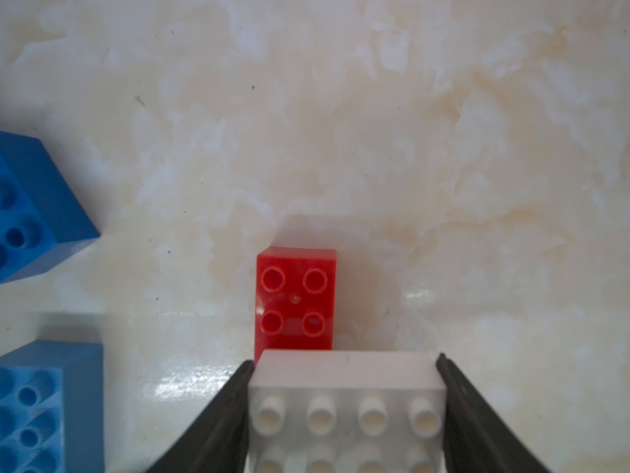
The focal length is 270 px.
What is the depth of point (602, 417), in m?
0.137
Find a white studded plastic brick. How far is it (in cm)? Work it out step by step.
Location: (347, 411)
Edges: (249, 412), (445, 412)
Span in pixels = 445 - 249 = 196 px
Real span ~ 5.7 cm
Depth = focal length * real span / span in pixels = 270 * 5.7 / 196 = 7.9 cm
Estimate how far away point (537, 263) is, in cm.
12.9
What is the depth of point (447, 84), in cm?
12.2
